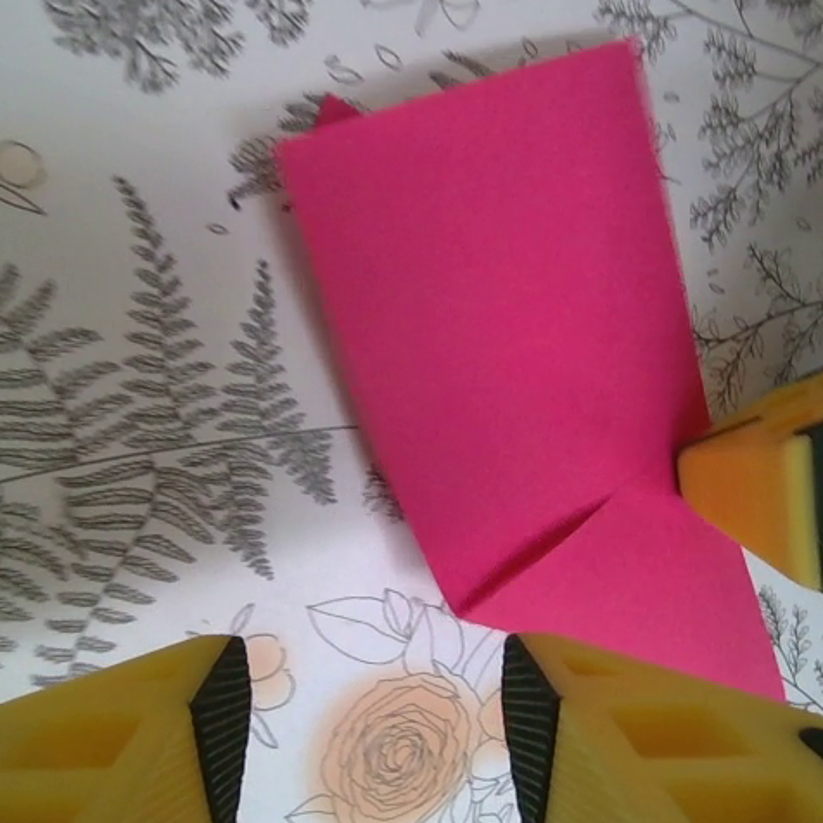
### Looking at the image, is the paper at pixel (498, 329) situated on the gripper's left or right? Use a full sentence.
The paper at pixel (498, 329) lies to the gripper's right.

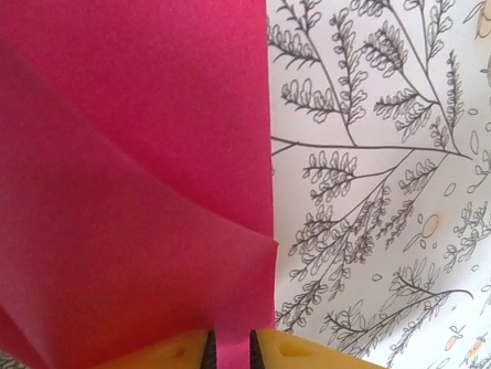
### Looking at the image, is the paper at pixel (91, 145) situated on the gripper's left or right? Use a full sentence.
The paper at pixel (91, 145) lies to the gripper's left.

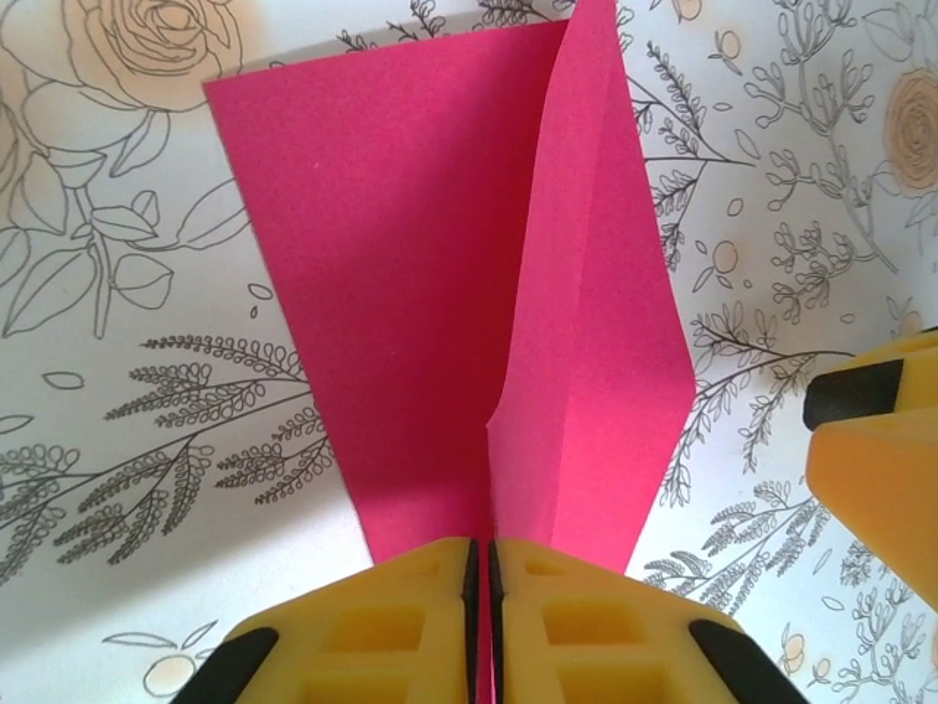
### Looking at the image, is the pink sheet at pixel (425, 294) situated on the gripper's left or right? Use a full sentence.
The pink sheet at pixel (425, 294) lies to the gripper's left.

